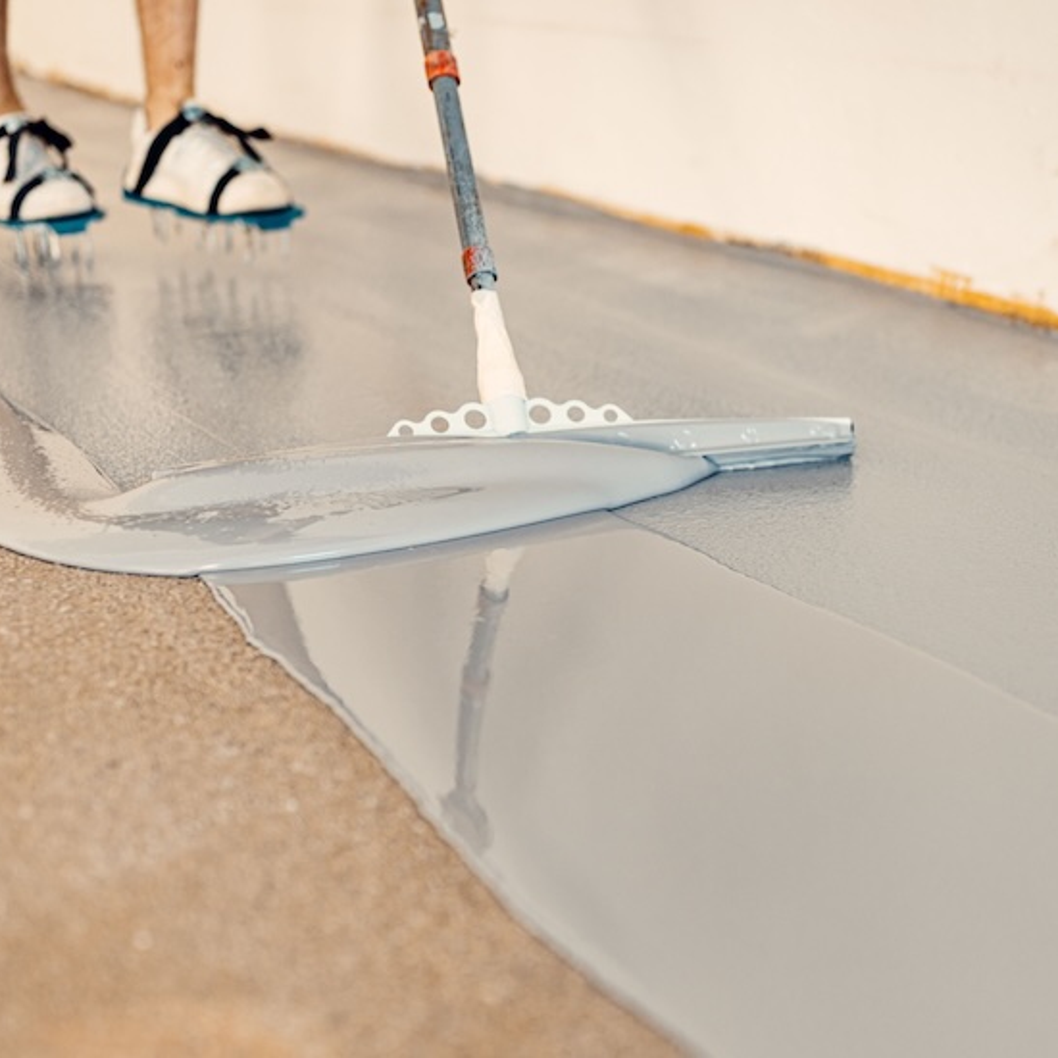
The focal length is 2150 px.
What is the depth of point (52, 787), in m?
1.600
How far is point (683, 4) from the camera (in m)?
2.888
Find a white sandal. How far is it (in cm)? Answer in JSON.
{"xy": [206, 172], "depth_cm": 267.6}
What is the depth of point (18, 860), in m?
1.539
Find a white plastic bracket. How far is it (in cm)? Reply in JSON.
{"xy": [501, 424], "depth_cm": 203.2}
